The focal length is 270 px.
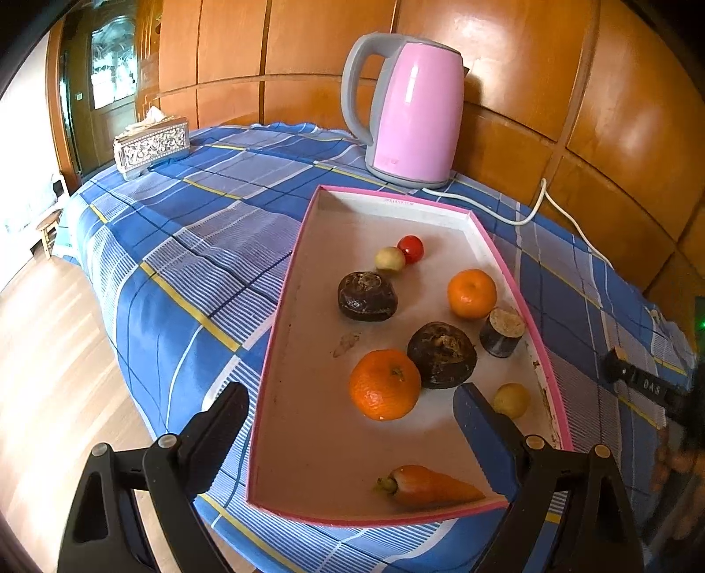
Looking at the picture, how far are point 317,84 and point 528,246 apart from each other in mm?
617

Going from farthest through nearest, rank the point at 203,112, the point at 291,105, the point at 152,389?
1. the point at 203,112
2. the point at 291,105
3. the point at 152,389

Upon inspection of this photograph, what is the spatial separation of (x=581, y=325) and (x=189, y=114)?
1333 millimetres

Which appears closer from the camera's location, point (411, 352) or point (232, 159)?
point (411, 352)

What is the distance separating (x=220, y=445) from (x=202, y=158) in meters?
0.57

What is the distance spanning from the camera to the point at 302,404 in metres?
0.15

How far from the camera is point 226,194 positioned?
0.33 metres

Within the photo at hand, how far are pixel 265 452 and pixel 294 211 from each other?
0.26m

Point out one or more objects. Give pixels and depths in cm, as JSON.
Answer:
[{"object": "tray", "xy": [281, 308], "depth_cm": 16.7}, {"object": "carrot", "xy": [429, 485], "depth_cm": 11.0}, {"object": "red tomato", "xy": [411, 248], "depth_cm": 23.9}, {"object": "small yellow fruit", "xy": [511, 400], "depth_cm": 14.3}]

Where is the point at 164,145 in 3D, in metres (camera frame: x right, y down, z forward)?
(-0.396, -0.344, 0.397)

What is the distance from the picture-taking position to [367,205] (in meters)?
0.30

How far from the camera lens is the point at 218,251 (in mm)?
238

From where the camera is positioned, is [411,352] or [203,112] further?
[203,112]

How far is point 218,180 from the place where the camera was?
1.194 feet

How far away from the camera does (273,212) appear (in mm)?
298

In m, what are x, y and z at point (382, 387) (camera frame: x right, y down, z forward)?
(0.016, 0.040, 0.131)

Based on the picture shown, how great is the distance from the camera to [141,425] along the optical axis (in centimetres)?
55.2

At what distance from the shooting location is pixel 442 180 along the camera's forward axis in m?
0.39
